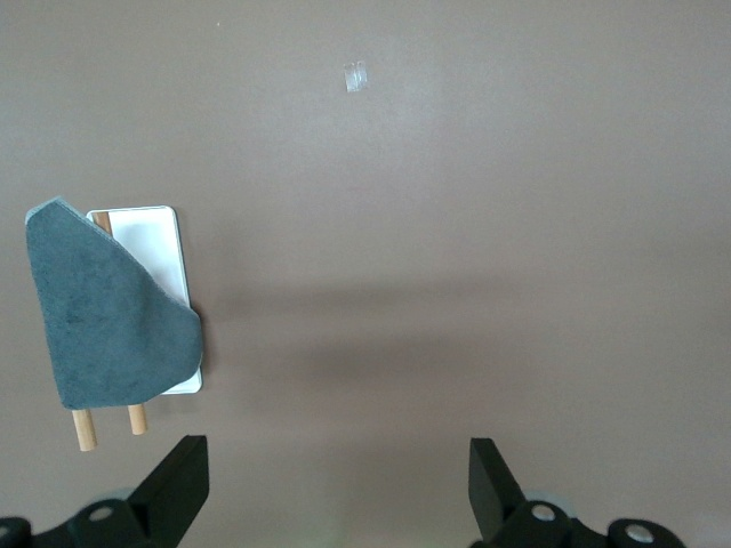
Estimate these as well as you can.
the spot at pixel (439, 58) depth (from camera): 49 centimetres.
true distance the spot at pixel (592, 513) to the spot at pixel (155, 323): 62 centimetres.
the spot at pixel (356, 91) z-depth: 50 centimetres.
direct distance the spot at pixel (439, 58)–the spot at pixel (438, 429): 45 centimetres.
camera range to the spot at pixel (671, 30): 48 centimetres.
deeper of the spot at pixel (155, 323) and the spot at pixel (592, 513): The spot at pixel (592, 513).
